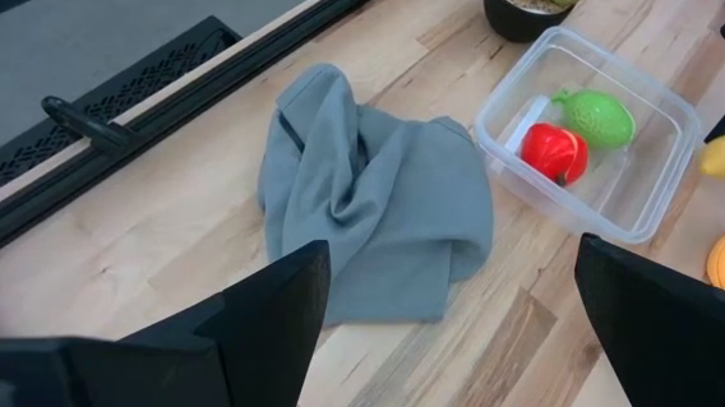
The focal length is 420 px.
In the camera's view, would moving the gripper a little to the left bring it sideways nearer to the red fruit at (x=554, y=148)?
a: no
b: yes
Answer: a: no
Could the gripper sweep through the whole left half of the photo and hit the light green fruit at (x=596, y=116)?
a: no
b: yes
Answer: a: no
